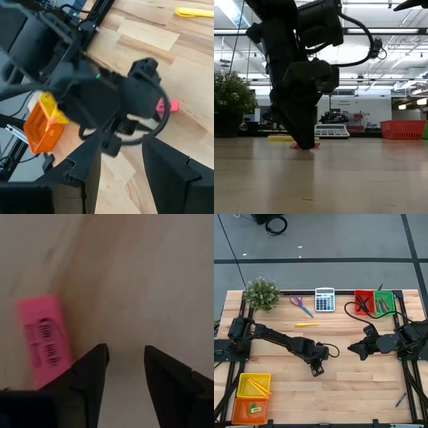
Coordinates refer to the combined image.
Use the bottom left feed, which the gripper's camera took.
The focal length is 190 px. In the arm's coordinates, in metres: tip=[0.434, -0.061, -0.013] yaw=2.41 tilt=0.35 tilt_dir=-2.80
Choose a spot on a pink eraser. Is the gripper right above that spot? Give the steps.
Pink eraser: pixel (42, 340)
Going straight down, the gripper lands at: (127, 356)
Error right in the image ≈ -0.044 m
Error up in the image ≈ 0.012 m
Image right, in the arm's axes = (cos(yaw), sin(yaw)) = (cos(2.41), sin(2.41)) = (-0.744, 0.668)
Image up, in the arm's axes = (-sin(yaw), cos(yaw)) = (-0.668, -0.744)
Move = error right × image right + error up × image up = -0.044 × (-0.744, 0.668) + 0.012 × (-0.668, -0.744) = (0.025, -0.038) m
New position = tip + move = (0.434, -0.061) + (0.025, -0.038) = (0.459, -0.099) m
Length of the move = √(0.025² + (-0.038)²) = 0.045 m
Lined up (within 0.02 m)? 0.045 ≥ 0.02, so no
